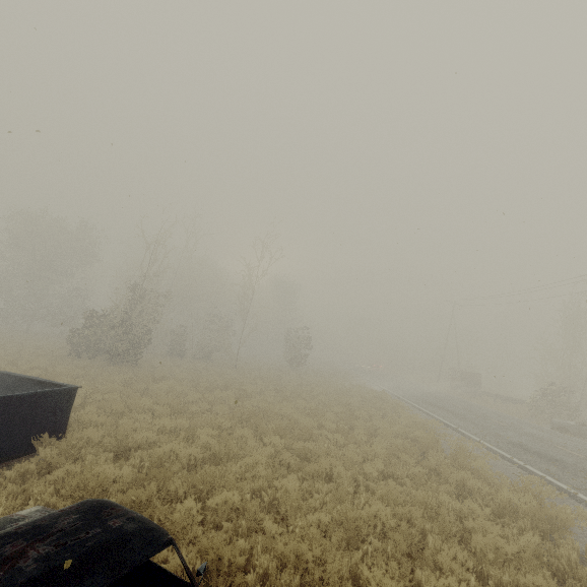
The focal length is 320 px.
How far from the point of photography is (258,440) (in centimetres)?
1056

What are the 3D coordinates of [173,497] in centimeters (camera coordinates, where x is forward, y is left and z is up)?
(626, 225, -383)

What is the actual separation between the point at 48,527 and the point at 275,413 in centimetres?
1032

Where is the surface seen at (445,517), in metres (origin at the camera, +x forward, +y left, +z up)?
(6.50, -2.99, -4.40)

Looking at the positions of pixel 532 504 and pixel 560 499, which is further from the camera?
pixel 560 499

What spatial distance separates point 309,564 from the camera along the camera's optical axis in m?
4.66

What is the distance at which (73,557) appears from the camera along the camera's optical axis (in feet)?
9.68

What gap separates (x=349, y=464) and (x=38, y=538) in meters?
7.47

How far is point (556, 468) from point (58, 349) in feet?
94.5

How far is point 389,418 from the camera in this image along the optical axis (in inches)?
617

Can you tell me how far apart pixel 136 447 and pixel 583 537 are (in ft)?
35.1

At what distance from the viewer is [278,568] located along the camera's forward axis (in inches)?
193

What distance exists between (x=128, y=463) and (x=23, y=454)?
8.61 ft

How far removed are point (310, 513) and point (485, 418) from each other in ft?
58.7

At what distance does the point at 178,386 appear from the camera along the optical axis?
1649 centimetres

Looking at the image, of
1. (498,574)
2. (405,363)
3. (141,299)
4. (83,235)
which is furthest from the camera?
(405,363)

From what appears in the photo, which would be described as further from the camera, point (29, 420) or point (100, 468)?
point (29, 420)

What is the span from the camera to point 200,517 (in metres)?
5.70

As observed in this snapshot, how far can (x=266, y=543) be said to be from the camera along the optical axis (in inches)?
206

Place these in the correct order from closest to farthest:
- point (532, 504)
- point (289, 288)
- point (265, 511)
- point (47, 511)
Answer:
1. point (47, 511)
2. point (265, 511)
3. point (532, 504)
4. point (289, 288)

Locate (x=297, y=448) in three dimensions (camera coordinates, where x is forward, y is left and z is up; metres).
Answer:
(10.35, -0.12, -4.86)

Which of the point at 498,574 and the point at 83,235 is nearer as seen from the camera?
the point at 498,574
